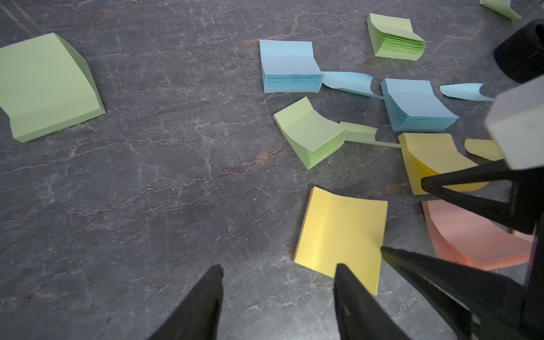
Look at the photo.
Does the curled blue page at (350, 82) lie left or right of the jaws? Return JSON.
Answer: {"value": "right"}
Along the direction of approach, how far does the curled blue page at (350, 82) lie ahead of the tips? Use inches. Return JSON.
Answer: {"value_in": 9.1}
